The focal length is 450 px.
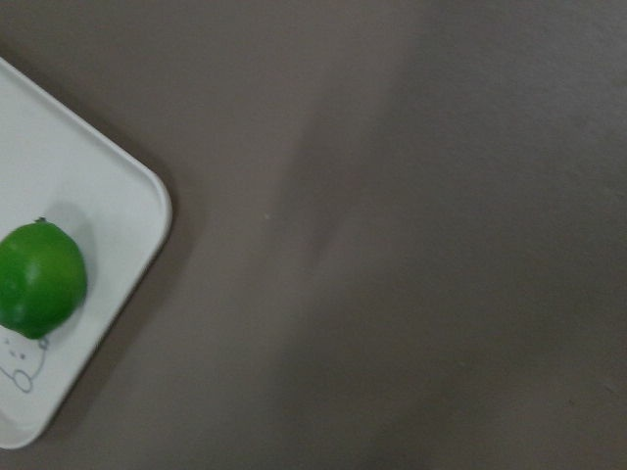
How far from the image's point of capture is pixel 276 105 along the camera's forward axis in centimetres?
27.7

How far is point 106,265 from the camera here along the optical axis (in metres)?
0.304

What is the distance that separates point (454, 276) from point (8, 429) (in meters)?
0.324

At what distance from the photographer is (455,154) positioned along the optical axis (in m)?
0.250

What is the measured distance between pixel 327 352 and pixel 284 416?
4.8 cm

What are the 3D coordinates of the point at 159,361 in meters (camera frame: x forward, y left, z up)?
(0.295, 0.101, -0.084)

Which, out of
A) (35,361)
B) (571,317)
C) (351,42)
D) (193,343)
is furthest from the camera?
(35,361)

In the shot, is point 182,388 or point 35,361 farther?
point 35,361

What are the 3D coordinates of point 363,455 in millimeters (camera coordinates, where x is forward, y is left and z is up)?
(261, -28, -128)

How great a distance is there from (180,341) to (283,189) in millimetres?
118

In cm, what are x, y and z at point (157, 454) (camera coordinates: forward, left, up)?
(29.5, 10.3, -14.5)

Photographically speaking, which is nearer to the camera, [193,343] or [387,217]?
[387,217]

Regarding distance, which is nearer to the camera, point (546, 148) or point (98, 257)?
point (546, 148)

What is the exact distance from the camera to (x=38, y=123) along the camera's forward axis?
1.051 ft

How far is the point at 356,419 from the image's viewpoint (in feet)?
0.861

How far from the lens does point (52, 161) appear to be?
317 mm

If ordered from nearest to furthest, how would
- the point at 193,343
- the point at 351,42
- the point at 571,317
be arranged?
1. the point at 571,317
2. the point at 351,42
3. the point at 193,343

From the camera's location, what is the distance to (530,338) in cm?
23.9

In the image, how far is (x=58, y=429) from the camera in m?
0.315

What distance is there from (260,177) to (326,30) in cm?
9.6

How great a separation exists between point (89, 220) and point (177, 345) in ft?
0.344

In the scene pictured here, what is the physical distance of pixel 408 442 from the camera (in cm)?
25.5

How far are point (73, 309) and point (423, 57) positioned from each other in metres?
0.265
